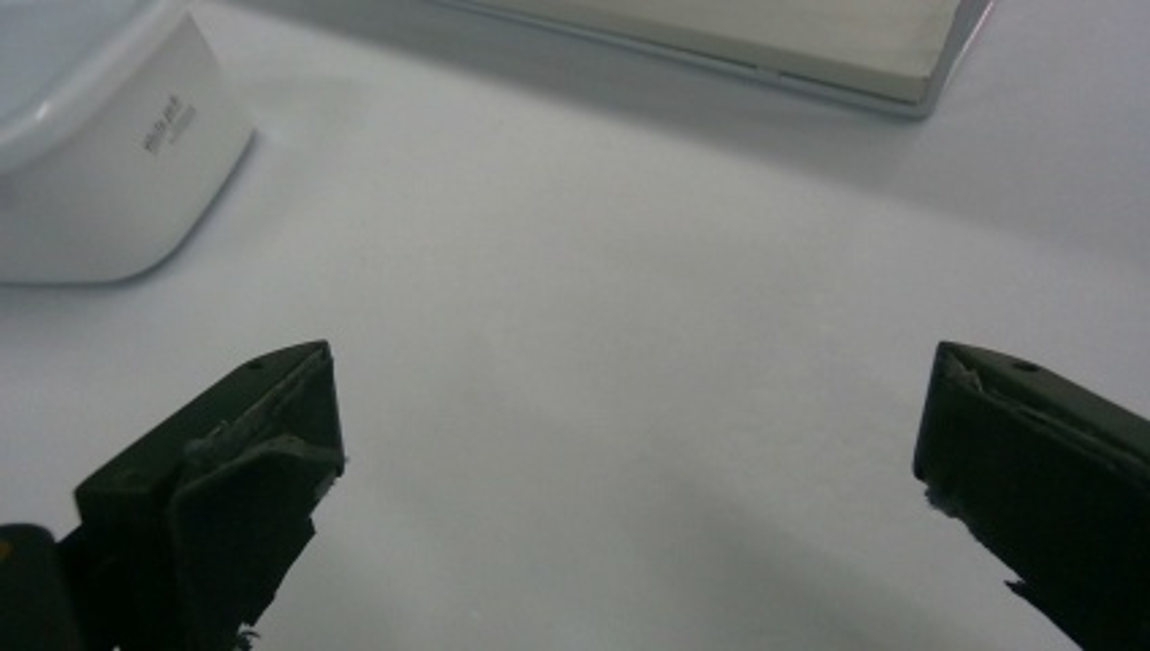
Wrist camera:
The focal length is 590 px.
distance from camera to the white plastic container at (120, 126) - 0.199 m
